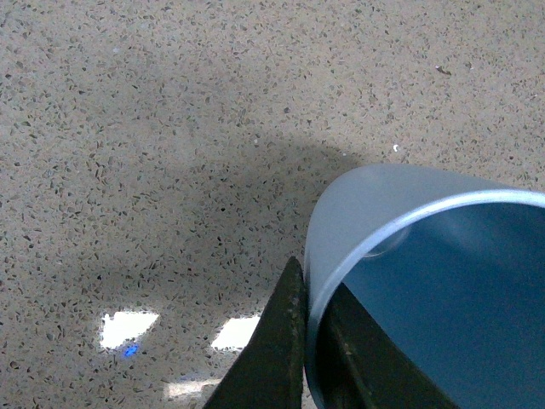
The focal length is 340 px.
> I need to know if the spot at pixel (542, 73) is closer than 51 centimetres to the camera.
Yes.
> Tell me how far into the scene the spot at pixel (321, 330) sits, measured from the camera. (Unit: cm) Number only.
7.7
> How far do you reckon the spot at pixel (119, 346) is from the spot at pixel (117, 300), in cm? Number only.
2.1
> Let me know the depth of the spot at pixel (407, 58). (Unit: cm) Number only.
21.0
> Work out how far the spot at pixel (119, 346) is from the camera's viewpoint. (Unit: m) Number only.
0.159
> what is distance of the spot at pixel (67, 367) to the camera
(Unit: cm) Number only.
15.3
